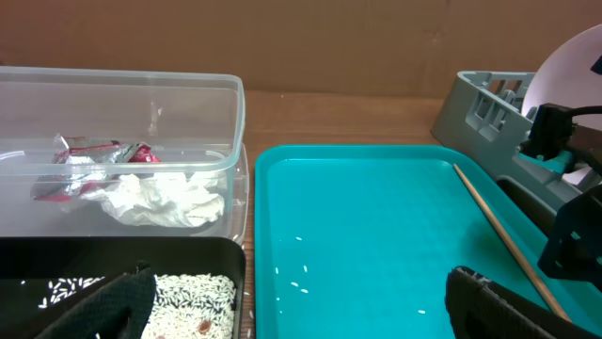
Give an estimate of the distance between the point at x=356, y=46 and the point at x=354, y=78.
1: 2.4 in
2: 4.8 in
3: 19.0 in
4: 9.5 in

1: 2.4 in

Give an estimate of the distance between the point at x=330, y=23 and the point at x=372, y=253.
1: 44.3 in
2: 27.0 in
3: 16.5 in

3: 16.5 in

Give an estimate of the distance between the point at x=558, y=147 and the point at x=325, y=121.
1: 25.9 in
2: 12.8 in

2: 12.8 in

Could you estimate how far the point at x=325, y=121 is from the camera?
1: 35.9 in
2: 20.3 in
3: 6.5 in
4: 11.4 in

2: 20.3 in

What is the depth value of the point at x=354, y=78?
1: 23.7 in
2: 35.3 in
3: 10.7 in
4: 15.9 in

1: 23.7 in

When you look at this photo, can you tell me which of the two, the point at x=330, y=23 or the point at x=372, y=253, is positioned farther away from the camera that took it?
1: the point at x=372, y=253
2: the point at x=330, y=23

2: the point at x=330, y=23

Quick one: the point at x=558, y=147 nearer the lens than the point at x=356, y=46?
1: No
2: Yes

2: Yes

